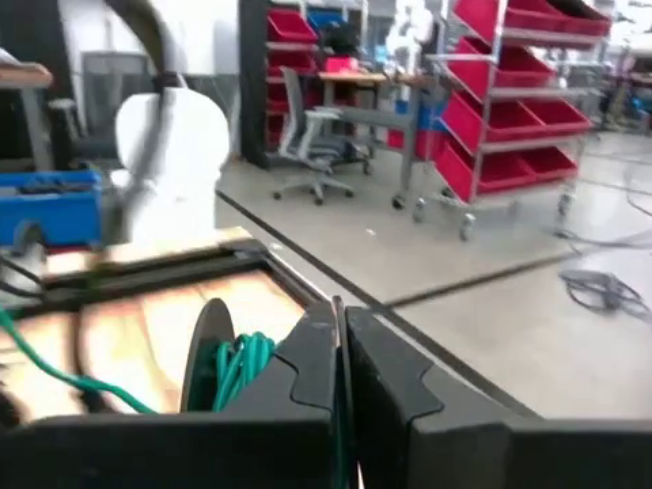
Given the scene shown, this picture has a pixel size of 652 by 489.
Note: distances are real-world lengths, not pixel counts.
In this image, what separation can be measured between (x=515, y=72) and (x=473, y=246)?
1082 millimetres

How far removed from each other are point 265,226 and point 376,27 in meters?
2.911

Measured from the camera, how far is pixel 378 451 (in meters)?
0.073

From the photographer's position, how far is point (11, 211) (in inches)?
63.65

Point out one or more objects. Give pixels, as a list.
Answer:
- dark reel (204, 351)

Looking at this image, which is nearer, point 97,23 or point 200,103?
point 200,103

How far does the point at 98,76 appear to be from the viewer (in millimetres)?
3196

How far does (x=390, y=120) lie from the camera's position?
11.287ft

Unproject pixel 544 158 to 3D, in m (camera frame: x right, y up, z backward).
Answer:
(1.589, 0.632, -3.317)

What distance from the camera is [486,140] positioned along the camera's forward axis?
2808 mm

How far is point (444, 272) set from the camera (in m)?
2.473

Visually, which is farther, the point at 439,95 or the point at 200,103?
the point at 439,95

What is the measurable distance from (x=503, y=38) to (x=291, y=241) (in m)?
1.734

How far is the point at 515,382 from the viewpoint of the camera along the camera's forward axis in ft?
5.359

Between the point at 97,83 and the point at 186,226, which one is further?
the point at 97,83

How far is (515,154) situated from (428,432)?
11.176ft

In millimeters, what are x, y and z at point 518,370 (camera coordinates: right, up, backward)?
(722, -476, -1702)

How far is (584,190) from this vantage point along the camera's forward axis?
4.157m
